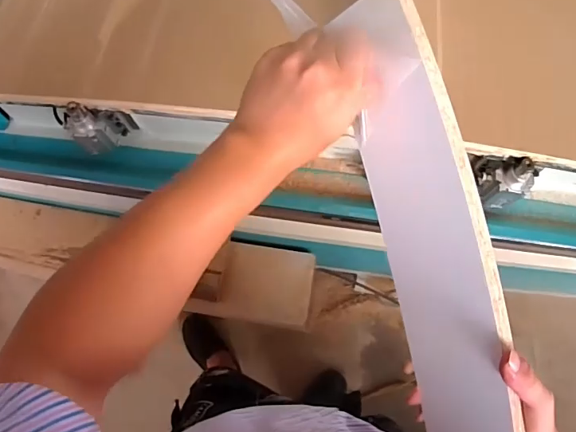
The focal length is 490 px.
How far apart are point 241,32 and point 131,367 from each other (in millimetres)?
511

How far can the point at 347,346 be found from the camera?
1311mm

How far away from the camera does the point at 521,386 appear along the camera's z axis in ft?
1.000

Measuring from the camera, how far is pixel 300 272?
3.339 feet

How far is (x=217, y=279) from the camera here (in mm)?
942

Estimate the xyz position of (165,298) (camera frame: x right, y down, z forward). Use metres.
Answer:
(-0.079, 0.054, 0.308)

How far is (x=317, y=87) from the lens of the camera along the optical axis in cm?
33.5

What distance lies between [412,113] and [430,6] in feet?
1.287

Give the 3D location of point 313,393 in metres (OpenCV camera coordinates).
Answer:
(0.073, 0.506, 1.336)

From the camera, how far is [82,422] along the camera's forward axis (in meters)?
0.257

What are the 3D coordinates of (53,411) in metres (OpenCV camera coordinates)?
(-0.135, 0.115, 0.244)

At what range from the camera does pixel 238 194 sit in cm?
35.5

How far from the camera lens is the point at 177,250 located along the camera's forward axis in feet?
1.054

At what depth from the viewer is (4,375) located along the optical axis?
0.880 ft
